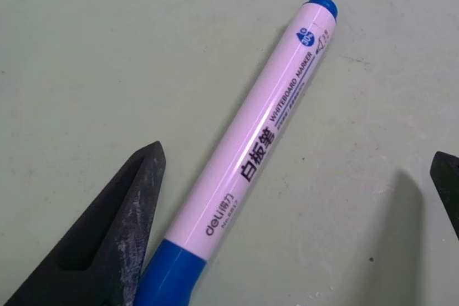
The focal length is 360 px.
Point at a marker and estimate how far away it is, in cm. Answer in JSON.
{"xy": [245, 161], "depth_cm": 10.3}
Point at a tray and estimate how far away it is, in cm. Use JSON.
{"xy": [417, 56], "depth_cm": 13.1}
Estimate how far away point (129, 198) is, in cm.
8.7
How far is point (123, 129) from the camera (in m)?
0.111
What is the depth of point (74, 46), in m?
0.115
